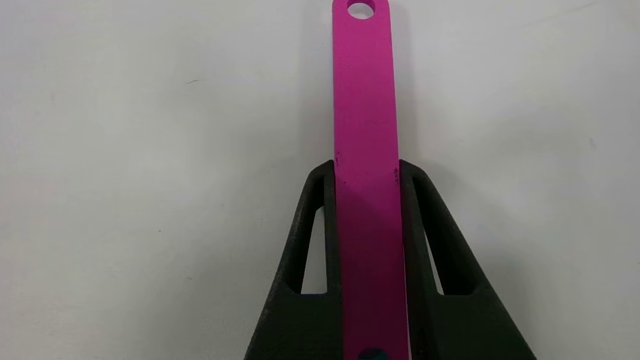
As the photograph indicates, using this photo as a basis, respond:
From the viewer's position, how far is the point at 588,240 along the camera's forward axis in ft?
0.445

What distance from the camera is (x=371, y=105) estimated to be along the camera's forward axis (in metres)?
0.128

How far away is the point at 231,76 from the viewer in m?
0.161

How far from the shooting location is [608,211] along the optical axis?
0.455 ft

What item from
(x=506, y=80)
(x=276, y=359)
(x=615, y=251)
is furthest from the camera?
(x=506, y=80)

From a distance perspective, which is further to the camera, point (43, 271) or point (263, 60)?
point (263, 60)

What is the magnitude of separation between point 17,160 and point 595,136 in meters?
0.225

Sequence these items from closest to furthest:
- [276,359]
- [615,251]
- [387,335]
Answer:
1. [276,359]
2. [387,335]
3. [615,251]

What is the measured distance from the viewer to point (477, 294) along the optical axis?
0.079 m

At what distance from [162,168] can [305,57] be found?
7.3 centimetres

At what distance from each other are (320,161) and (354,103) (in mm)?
30

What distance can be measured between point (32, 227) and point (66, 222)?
0.012 meters

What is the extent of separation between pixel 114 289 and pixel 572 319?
0.158 meters

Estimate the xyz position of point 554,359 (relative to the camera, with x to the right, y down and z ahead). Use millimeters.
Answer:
(78, 60, 123)

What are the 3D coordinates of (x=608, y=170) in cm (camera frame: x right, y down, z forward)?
(11.1, -0.4, 14.4)

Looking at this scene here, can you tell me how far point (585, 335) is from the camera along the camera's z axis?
0.125 meters

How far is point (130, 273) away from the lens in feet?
0.446

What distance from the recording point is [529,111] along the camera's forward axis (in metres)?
0.152

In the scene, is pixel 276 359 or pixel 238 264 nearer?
pixel 276 359

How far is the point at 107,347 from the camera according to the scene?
0.128 metres

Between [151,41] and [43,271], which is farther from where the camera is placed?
[151,41]

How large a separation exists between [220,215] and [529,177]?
117 millimetres

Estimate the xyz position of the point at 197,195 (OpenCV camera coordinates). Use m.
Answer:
(-0.045, 0.006, 0.145)
